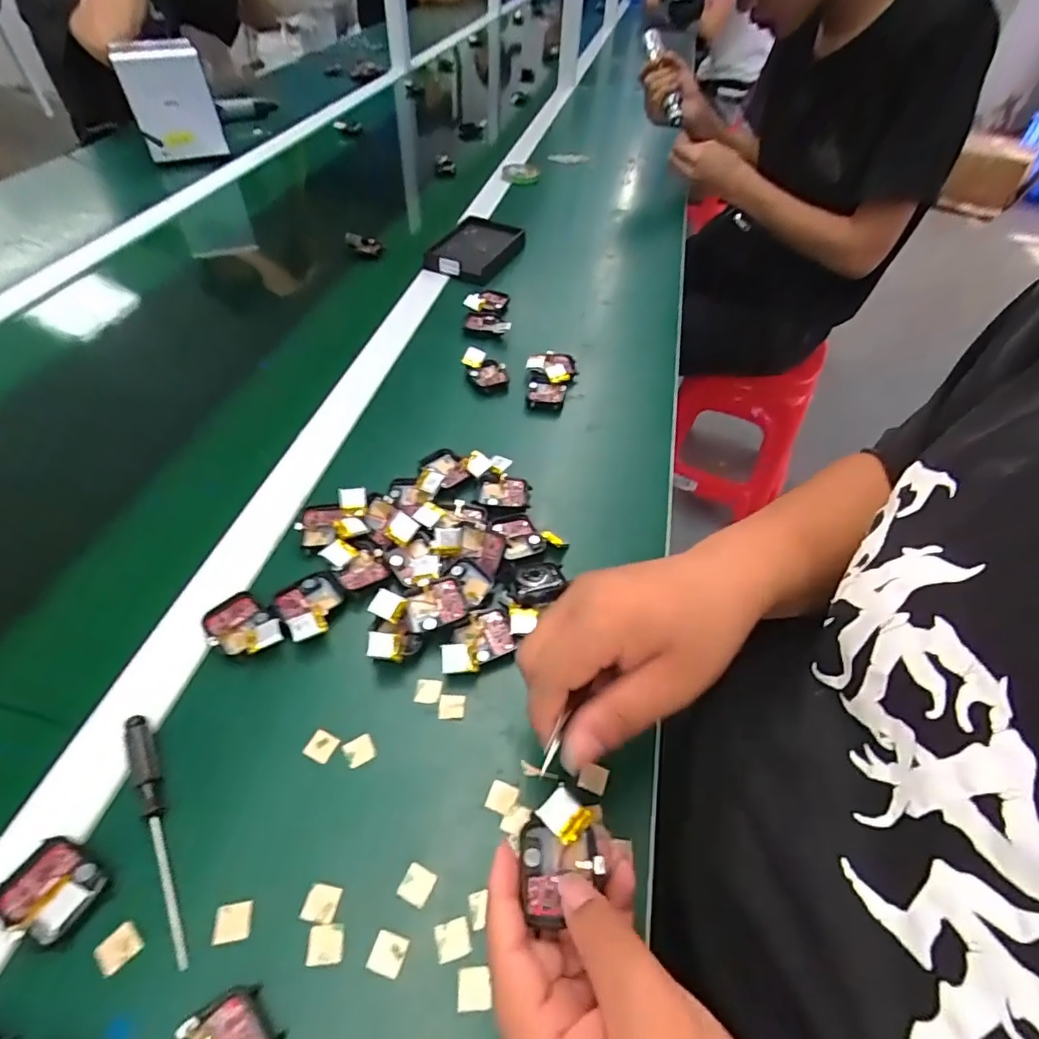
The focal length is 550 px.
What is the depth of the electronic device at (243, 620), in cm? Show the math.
Edges: (208, 644), (274, 616)
Real span across the view ≈ 4.8 cm
Span in the image = √((274 - 208)² + (644 - 616)²) = 72 px
Depth = focal length × real span / span in the image = 550 × 4.8 / 72 = 36.7 cm
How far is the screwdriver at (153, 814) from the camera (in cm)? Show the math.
Edges: (136, 715), (179, 971)
Real span across the view ≈ 13.7 cm
Span in the image = √((179 - 136)² + (971 - 715)²) = 260 px
Depth = focal length × real span / span in the image = 550 × 13.7 / 260 = 29.0 cm
